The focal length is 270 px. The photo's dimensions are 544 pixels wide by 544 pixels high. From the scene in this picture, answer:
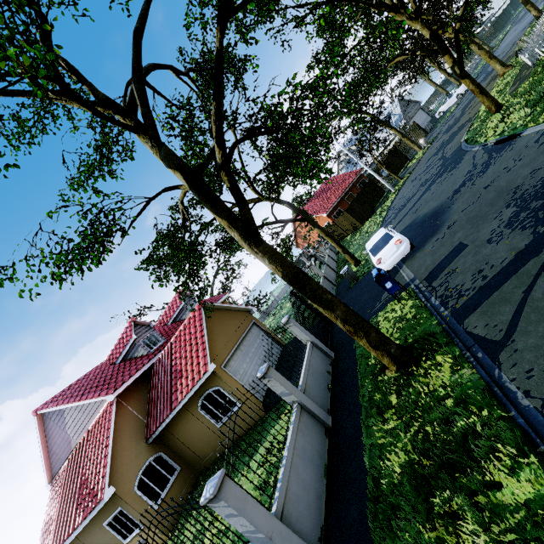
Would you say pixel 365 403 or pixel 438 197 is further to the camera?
pixel 438 197

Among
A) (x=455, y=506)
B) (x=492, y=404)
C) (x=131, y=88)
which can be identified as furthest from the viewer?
(x=131, y=88)

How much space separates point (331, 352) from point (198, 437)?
8.51m

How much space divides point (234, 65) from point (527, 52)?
17244 millimetres

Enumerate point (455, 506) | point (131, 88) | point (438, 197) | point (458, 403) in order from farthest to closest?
1. point (438, 197)
2. point (131, 88)
3. point (458, 403)
4. point (455, 506)

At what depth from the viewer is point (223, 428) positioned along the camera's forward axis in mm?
13281

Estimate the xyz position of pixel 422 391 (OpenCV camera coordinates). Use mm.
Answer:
(3205, 2537, 5777)

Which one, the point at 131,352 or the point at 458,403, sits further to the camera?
the point at 131,352

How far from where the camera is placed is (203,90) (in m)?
15.2

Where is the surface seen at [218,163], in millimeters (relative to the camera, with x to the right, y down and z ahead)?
(-1204, -2456, 6164)

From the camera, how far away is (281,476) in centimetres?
566

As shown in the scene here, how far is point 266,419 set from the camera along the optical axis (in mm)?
11844

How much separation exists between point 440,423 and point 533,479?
64.8 inches

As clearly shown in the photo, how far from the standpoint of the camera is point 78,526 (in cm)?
1238

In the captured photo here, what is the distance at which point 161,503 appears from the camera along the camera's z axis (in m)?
12.6

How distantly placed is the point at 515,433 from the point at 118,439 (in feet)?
51.8

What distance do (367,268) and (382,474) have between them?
1216 centimetres

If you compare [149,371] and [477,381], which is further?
[149,371]

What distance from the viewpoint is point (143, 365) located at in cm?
1683

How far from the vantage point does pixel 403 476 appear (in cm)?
460

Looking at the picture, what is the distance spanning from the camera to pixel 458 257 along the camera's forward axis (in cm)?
841

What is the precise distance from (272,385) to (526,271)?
6548 mm

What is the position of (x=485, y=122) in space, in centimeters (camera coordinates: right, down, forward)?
(1246, -870, 1586)
